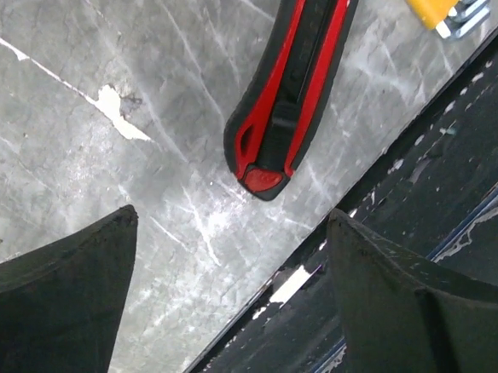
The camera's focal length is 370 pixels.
Is the red utility knife located at 271,125 within a radius of 3 inches around the gripper fingertips?
Answer: yes
